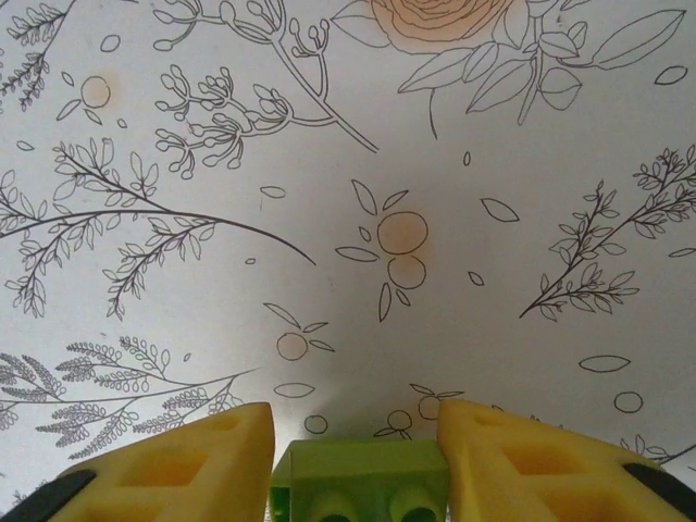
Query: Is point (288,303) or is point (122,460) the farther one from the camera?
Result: point (288,303)
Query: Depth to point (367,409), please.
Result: approx. 113 millimetres
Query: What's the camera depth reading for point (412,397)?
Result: approx. 111 millimetres
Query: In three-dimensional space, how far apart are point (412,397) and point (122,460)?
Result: approx. 69 millimetres
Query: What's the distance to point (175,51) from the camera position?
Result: approx. 113 millimetres
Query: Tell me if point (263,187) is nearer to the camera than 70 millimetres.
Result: no
